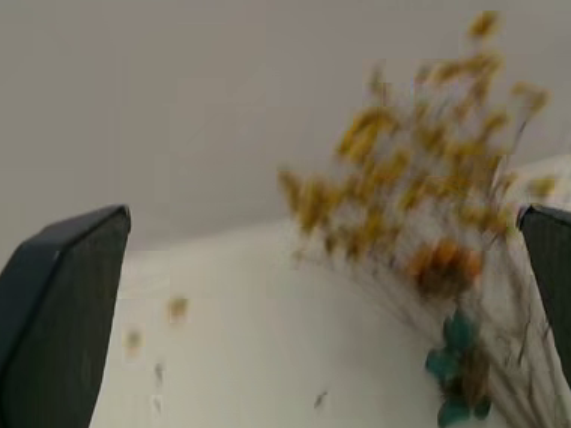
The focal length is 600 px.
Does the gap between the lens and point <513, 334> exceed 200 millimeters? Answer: Yes
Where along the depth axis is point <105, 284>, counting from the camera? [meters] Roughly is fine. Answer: 0.09 meters
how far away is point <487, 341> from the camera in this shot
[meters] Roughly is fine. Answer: 0.28 meters
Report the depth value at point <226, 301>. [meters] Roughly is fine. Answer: 0.31 meters
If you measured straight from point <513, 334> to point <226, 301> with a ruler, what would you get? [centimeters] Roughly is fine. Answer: 14 centimeters
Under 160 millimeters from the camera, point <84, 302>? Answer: Yes
